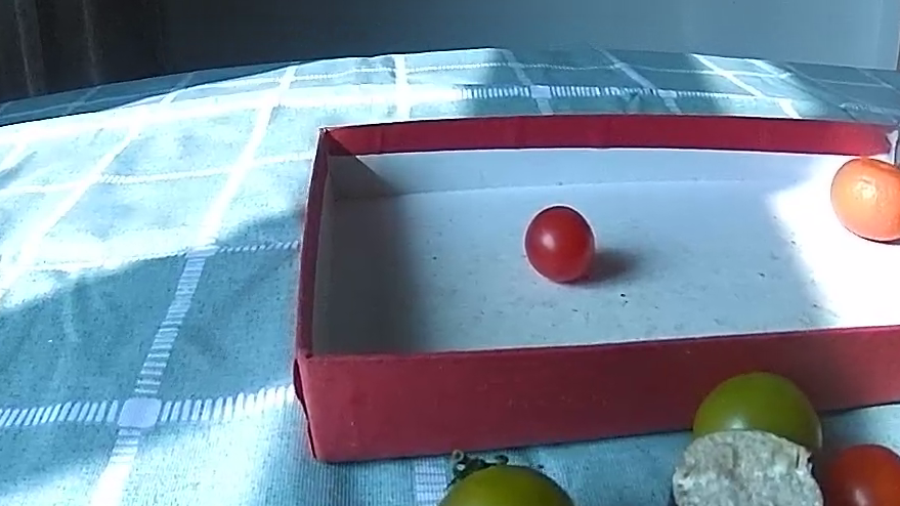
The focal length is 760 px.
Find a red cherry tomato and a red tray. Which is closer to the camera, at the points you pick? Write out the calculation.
Red cherry tomato: pixel (560, 244), depth ~ 27.2 cm
Red tray: pixel (635, 390), depth ~ 20.1 cm
Compare the depths: 20.1 < 27.2
Closer: red tray
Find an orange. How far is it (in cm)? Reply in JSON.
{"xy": [875, 198], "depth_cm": 31.7}
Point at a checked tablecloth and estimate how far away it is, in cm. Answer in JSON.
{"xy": [20, 319], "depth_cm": 25.8}
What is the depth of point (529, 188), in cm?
35.9
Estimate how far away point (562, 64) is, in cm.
59.8
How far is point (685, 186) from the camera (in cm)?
36.6
